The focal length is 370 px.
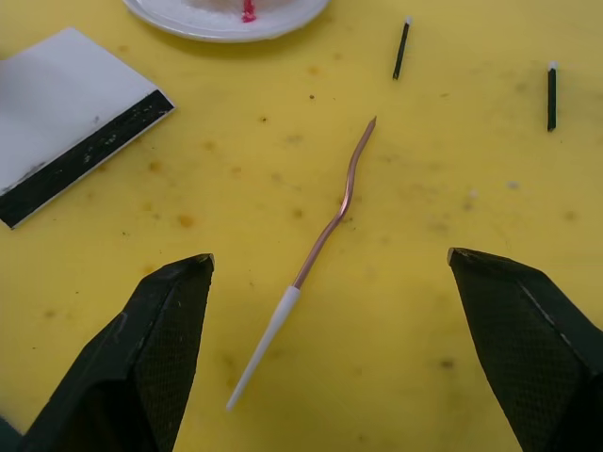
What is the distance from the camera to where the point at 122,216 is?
6.11 inches

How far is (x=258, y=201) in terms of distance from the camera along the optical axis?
0.537 ft

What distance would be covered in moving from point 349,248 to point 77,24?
19.6 cm

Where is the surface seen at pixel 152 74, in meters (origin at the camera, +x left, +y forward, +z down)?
(0.078, 0.193, -0.083)

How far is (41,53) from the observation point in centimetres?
18.4

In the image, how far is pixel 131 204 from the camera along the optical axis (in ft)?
0.518

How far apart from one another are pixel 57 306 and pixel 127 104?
9.5 centimetres

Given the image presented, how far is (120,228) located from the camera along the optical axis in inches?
6.01

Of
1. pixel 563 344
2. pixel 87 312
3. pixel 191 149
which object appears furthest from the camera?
pixel 191 149

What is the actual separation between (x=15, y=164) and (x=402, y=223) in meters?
0.166

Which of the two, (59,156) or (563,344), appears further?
(59,156)

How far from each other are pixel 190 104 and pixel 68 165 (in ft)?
0.209

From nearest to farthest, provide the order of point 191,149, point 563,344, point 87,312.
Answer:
point 563,344
point 87,312
point 191,149

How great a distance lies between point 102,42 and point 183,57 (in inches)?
1.77

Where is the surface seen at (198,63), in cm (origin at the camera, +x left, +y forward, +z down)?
(5.6, 20.1, -9.2)

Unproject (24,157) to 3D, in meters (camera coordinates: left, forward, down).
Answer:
(0.116, 0.155, -0.031)

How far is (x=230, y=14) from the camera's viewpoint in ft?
0.646

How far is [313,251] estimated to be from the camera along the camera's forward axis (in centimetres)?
14.5

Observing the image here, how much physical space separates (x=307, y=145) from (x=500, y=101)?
0.392ft

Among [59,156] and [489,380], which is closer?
[489,380]

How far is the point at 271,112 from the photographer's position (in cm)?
18.9

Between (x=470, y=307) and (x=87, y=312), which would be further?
(x=87, y=312)

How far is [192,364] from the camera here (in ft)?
0.282
